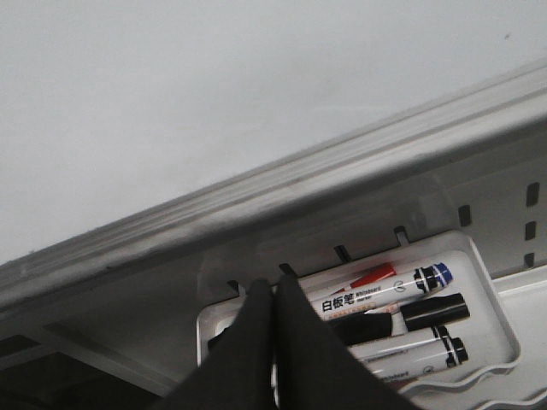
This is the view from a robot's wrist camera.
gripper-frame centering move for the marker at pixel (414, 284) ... Right: 91 millimeters / down: 79 millimeters.
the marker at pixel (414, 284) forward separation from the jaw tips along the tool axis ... 136 millimeters.
